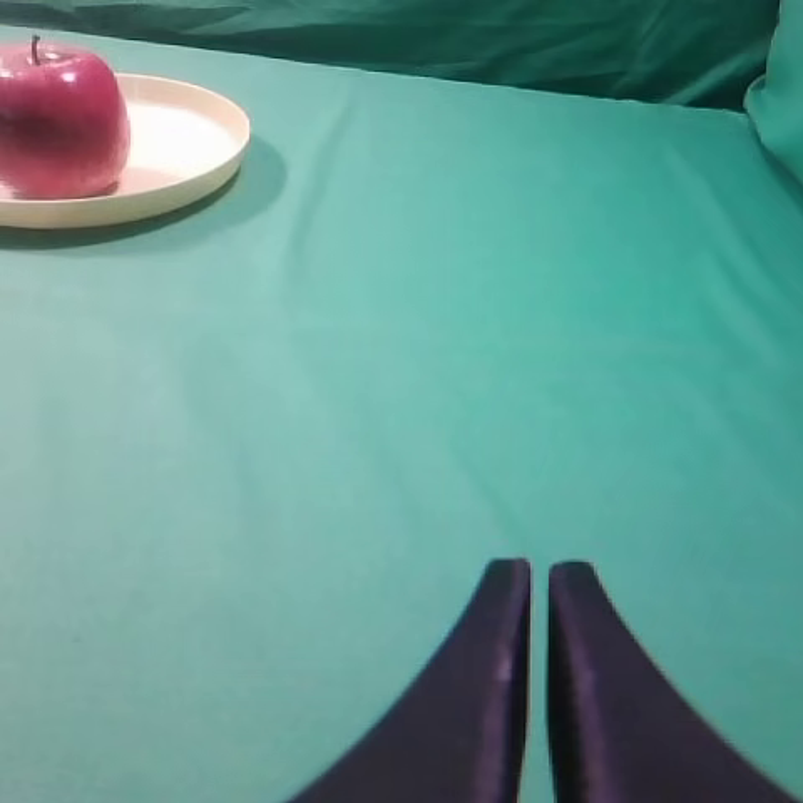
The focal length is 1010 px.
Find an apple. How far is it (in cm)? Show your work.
Position in the image: (64, 124)
Edges: (65, 46), (65, 198)
Size in pixels = 198 - 46 = 152 px
Actual size ≈ 6.7 cm
Distance from the camera = focal length × actual size / size in pixels = 1010 × 6.7 / 152 = 44.5 cm
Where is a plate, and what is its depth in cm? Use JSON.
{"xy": [191, 134], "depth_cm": 54.1}
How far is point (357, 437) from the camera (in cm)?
35.4
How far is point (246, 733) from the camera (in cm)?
25.7
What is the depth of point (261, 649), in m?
0.28
